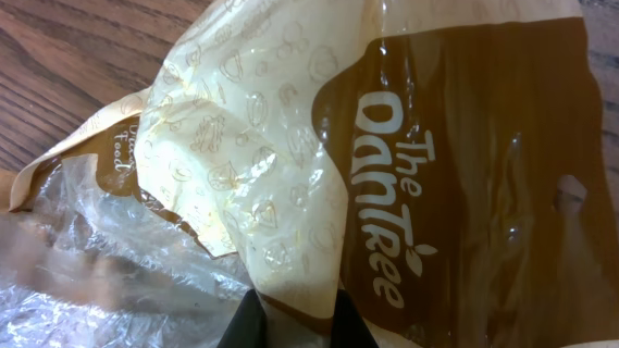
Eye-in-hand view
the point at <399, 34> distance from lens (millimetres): 88
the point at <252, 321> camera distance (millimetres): 73
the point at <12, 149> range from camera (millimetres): 145
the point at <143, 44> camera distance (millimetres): 116
